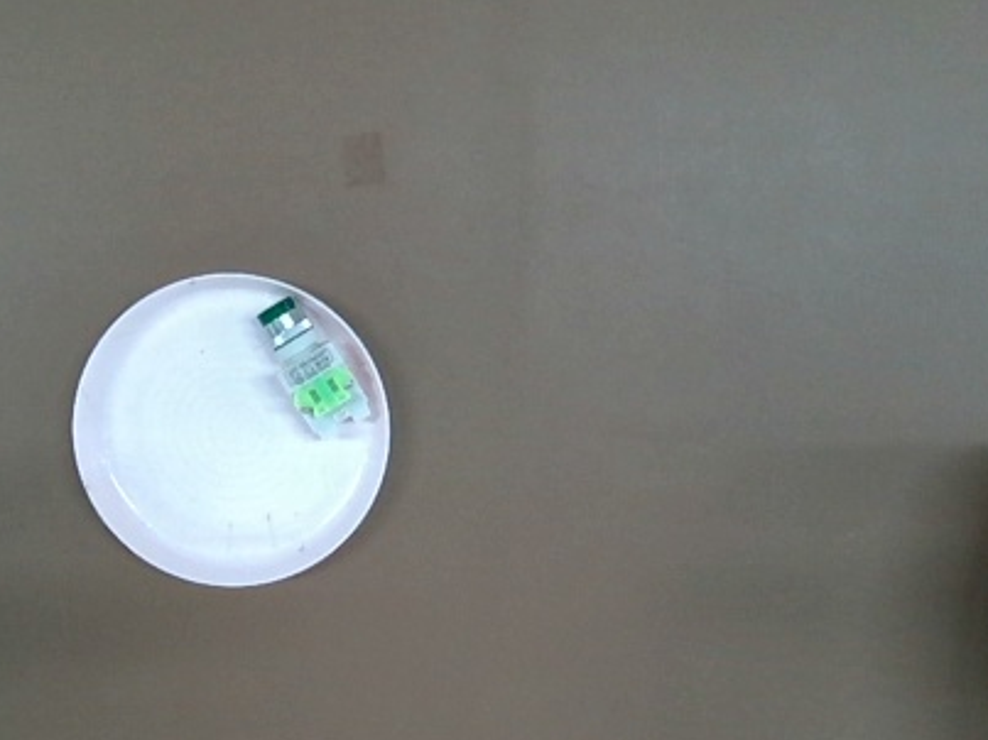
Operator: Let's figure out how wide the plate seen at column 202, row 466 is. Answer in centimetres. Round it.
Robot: Approximately 18 centimetres.
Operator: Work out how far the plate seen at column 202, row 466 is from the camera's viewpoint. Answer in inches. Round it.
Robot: About 23 inches.
